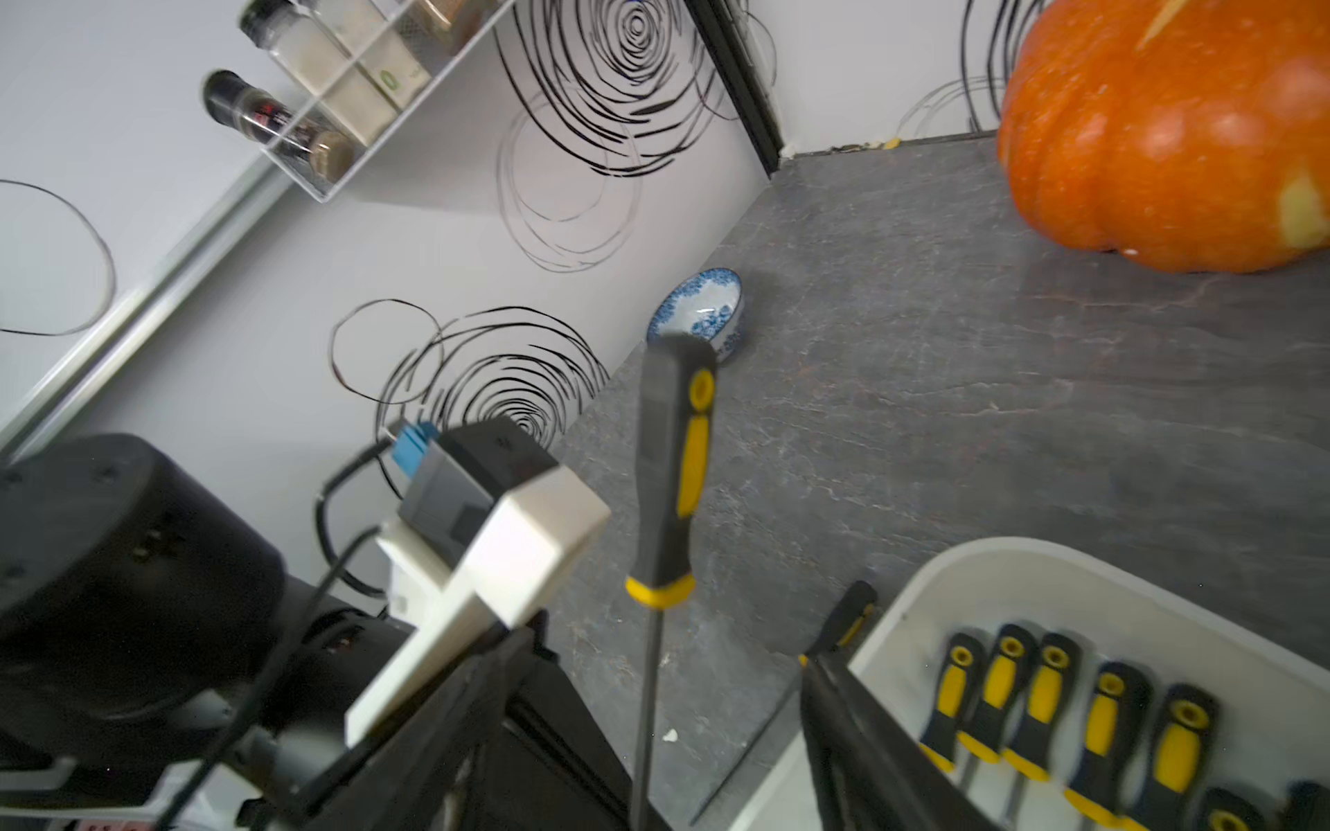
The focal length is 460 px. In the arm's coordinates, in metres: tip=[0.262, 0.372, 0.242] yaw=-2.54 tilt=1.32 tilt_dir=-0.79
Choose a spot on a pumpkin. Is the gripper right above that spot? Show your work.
Pumpkin: pixel (1166, 129)
Where the gripper would land: (933, 824)
Offset right in the picture ≈ 0.225 m
Offset up in the picture ≈ 0.220 m
Picture right, in the arm's axes = (cos(yaw), sin(yaw)) = (cos(-2.54), sin(-2.54)) = (-0.824, -0.566)
Picture up, in the arm's axes = (-sin(yaw), cos(yaw)) = (0.566, -0.824)
Move = offset right · picture right + offset up · picture up = 0.225 · (-0.824, -0.566) + 0.220 · (0.566, -0.824) = (-0.061, -0.309) m
Target = tip + move = (0.262, 0.372) + (-0.061, -0.309) = (0.201, 0.063) m
Distance to move = √((-0.061)² + (-0.309)²) = 0.315 m
Lined up (within 0.02 m)? 0.315 ≥ 0.02, so no
